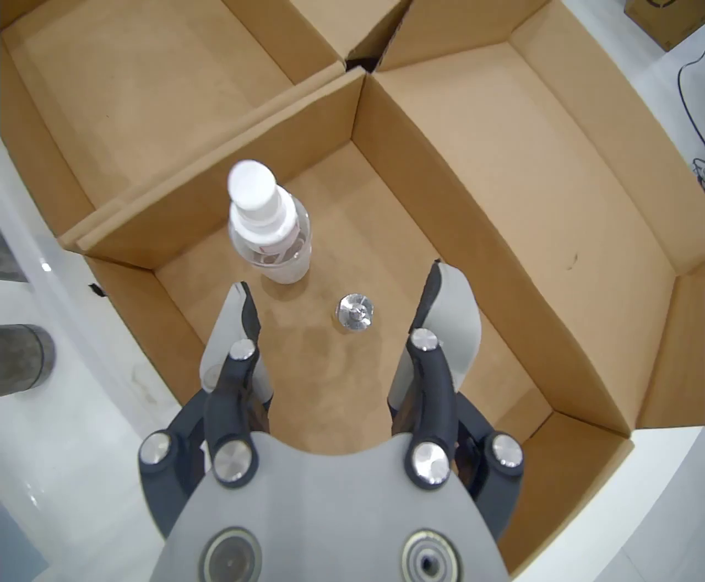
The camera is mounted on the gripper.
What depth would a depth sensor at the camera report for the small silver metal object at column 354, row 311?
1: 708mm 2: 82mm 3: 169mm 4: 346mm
3
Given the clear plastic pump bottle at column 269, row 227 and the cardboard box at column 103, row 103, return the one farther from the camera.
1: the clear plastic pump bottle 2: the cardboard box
2
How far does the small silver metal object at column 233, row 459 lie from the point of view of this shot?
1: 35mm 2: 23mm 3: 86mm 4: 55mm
4
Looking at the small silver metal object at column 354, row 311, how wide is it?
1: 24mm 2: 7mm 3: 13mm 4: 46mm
1
